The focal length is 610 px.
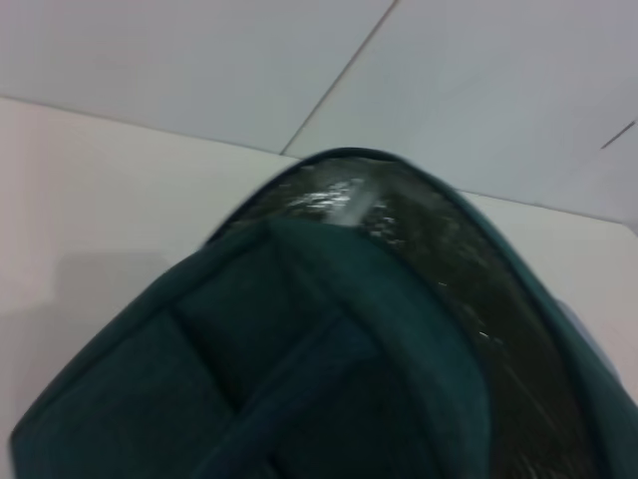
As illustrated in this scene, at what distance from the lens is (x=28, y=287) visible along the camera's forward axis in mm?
322

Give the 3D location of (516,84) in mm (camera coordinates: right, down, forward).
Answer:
(179, -139, 538)

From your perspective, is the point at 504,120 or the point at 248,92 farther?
the point at 504,120

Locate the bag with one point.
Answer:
[329,349]

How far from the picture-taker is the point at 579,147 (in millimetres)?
667

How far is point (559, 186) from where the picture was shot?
0.734 m

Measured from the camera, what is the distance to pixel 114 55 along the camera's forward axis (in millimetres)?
390

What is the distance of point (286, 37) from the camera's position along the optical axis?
1.373 feet

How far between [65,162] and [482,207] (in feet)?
1.515

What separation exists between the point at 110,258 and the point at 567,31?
39.7 centimetres

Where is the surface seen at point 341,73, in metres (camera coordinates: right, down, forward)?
(0.022, -0.129, 0.466)

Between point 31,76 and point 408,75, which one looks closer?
point 31,76

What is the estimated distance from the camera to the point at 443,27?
1.492 ft

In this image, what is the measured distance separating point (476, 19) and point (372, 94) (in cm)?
9.5

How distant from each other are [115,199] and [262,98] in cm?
13.9

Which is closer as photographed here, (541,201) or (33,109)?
(33,109)

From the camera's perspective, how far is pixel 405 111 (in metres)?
0.527

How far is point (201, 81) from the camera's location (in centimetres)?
43.1
